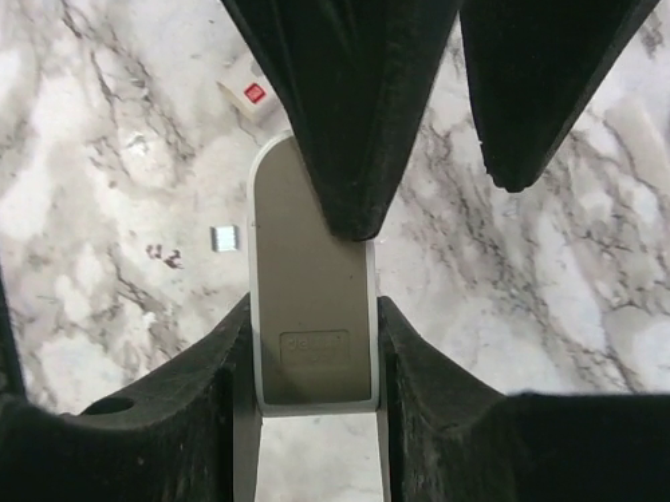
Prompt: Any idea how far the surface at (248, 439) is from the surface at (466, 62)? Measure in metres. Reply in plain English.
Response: In the real scene, the surface at (248, 439) and the surface at (466, 62) are separated by 0.104 m, point to point.

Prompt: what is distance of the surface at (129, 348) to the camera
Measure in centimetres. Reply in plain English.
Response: The camera sees the surface at (129, 348) at a depth of 28.2 cm.

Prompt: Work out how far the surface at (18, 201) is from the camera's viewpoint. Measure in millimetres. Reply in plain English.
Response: The estimated depth of the surface at (18, 201) from the camera is 291 mm.

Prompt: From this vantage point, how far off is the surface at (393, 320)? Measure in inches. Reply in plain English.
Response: Measured from the camera, the surface at (393, 320) is 4.8 in away.

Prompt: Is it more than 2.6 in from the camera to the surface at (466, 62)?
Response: Yes

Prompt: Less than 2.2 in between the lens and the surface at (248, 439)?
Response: No

